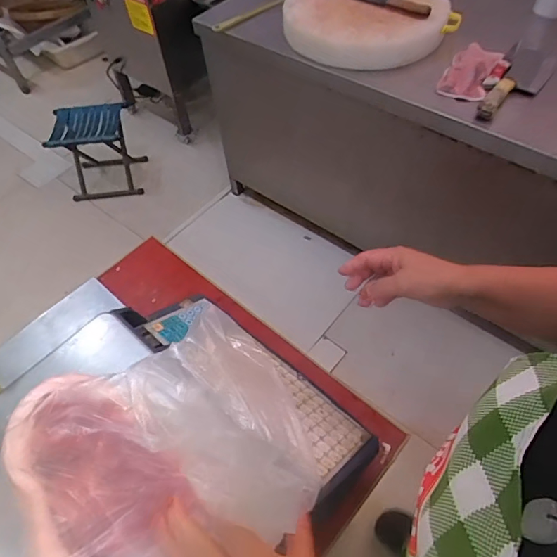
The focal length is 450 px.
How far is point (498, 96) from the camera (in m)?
1.038
